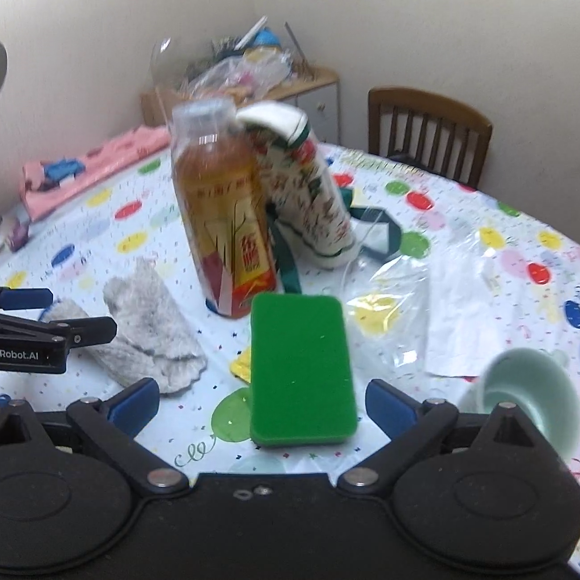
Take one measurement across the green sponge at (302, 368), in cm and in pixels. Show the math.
Actual size ≈ 6.5 cm
Edges: (251, 369), (350, 368)
Size in pixels = √((350 - 251)² + (369 - 368)²) = 99 px
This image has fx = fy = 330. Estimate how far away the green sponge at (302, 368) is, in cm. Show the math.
Depth = focal length × actual size / size in pixels = 330 × 6.5 / 99 = 21.7 cm
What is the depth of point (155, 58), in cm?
66.4
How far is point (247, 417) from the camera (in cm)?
23.3
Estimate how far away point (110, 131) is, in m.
0.752
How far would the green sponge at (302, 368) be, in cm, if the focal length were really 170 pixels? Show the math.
Depth = focal length × actual size / size in pixels = 170 × 6.5 / 99 = 11.2 cm
